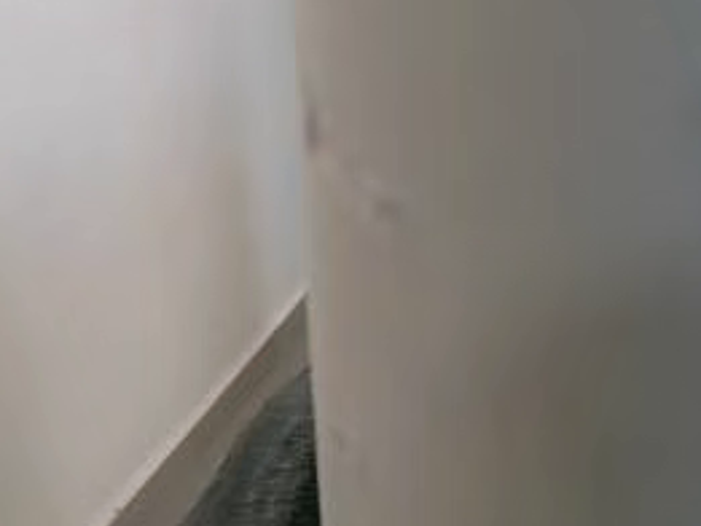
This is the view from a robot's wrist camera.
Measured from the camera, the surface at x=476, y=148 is two inches away.
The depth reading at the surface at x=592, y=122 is two inches.
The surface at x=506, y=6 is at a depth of two inches.
